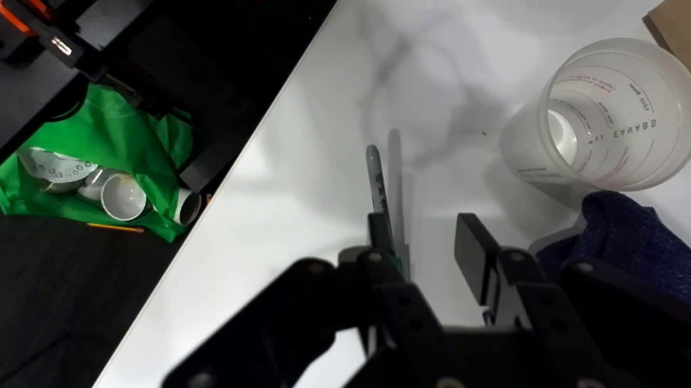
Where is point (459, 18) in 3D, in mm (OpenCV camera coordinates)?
(97, -157, 349)

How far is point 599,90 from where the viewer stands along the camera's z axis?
29.0 cm

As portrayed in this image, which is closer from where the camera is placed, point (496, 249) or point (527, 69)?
point (496, 249)

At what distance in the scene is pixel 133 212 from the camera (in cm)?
95.1

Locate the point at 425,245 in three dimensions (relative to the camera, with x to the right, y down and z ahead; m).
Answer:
(0.066, 0.043, 0.340)

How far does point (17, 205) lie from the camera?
880 mm

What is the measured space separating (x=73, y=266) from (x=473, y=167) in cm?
115.8

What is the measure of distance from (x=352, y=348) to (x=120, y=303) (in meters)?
0.984

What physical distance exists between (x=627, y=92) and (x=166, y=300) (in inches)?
15.43

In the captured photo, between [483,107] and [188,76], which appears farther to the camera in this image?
[188,76]

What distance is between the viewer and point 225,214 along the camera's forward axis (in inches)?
13.54

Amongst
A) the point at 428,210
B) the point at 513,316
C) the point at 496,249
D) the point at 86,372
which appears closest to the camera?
the point at 513,316

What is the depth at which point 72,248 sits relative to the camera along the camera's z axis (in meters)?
1.087

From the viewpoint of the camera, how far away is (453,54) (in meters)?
0.348

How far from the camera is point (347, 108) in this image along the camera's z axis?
13.65 inches

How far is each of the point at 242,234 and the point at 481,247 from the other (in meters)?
0.249

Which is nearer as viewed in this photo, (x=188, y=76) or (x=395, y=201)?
(x=395, y=201)

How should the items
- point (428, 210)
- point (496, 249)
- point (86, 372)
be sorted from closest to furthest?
1. point (496, 249)
2. point (428, 210)
3. point (86, 372)

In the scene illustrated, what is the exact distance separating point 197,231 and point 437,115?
0.759 ft

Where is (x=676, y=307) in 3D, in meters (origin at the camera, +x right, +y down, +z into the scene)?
(0.084, 0.029, 0.102)

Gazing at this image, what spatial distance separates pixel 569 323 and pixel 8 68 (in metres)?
0.441

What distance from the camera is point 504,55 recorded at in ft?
1.139

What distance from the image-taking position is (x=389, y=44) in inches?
13.73
